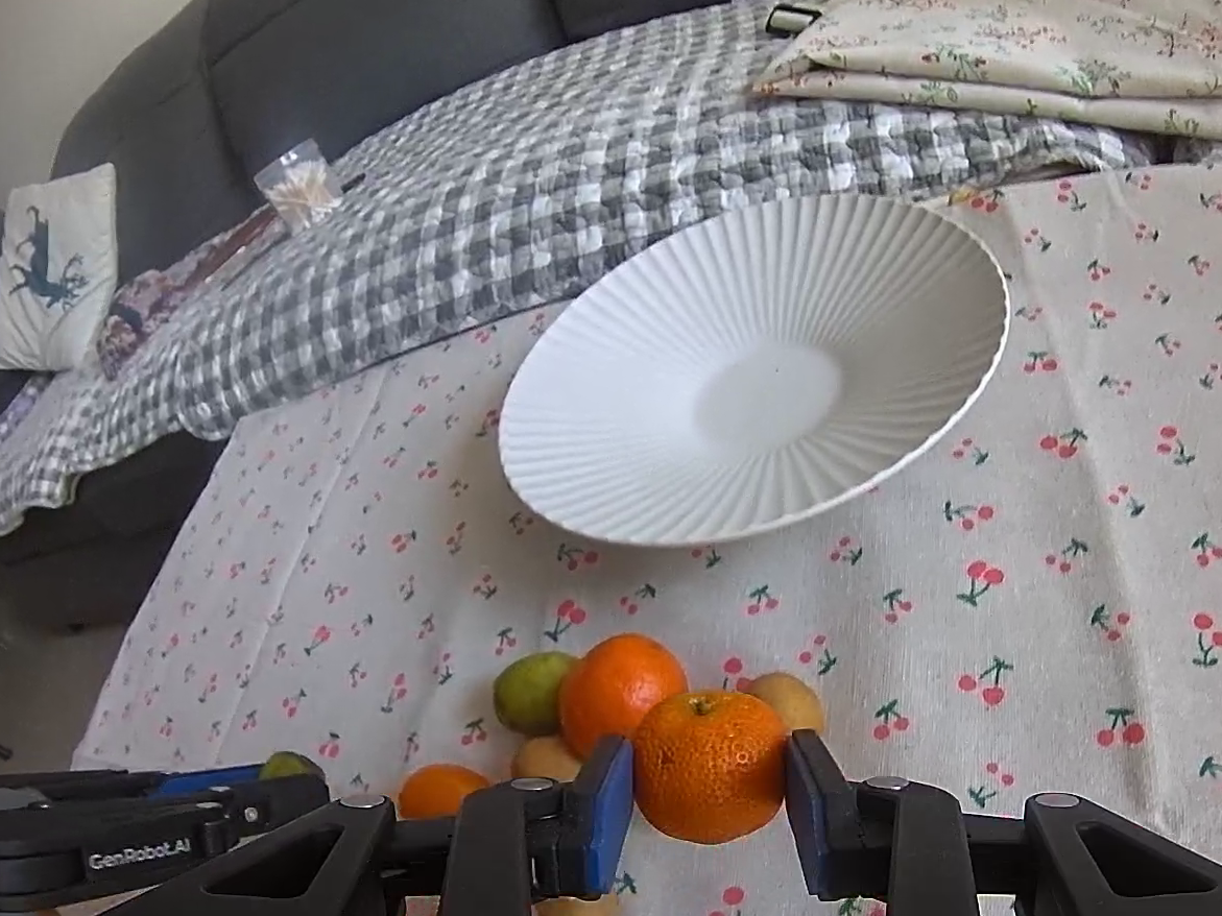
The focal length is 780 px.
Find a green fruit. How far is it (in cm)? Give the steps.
Position in the image: (526, 691)
Edges: (518, 732), (541, 652)
Span in the image = sqrt((541 - 518)**2 + (732 - 652)**2) = 83 px
True span ~ 2.9 cm
Distance from the camera = focal length * true span / span in the image = 780 * 2.9 / 83 = 27.3 cm
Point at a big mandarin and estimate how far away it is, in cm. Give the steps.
Position in the image: (711, 747)
Edges: (709, 691), (709, 843)
Span in the image = 843 - 691 = 152 px
True span ~ 2.7 cm
Distance from the camera = focal length * true span / span in the image = 780 * 2.7 / 152 = 13.9 cm
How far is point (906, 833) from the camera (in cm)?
8.4
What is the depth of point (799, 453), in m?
0.291
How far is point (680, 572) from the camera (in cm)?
29.5
